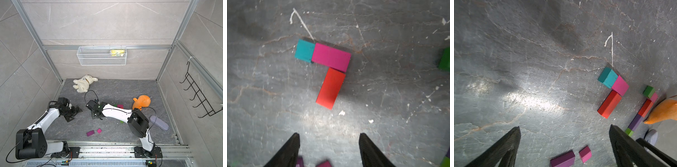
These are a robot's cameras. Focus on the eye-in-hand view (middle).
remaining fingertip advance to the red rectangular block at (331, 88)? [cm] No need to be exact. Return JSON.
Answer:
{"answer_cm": 7}
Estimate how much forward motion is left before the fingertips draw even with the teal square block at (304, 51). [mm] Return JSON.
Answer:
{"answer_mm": 100}
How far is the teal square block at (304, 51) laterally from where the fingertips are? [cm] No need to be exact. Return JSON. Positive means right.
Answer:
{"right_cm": -5}
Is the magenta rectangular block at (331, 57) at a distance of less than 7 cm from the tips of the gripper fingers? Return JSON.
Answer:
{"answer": false}
